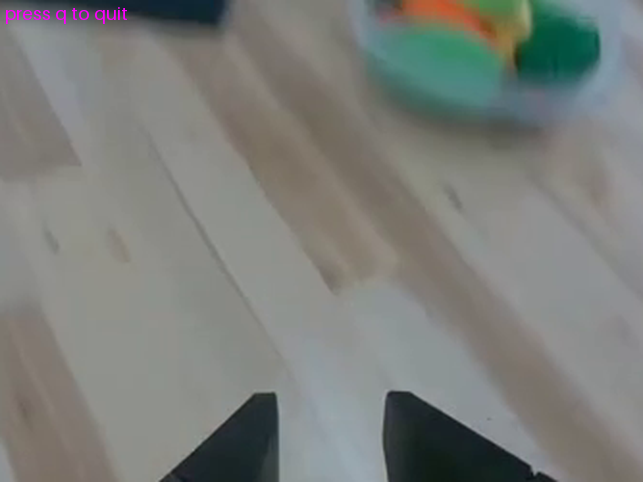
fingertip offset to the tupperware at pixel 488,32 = 13 centimetres right / 8 centimetres up / 35 centimetres forward.
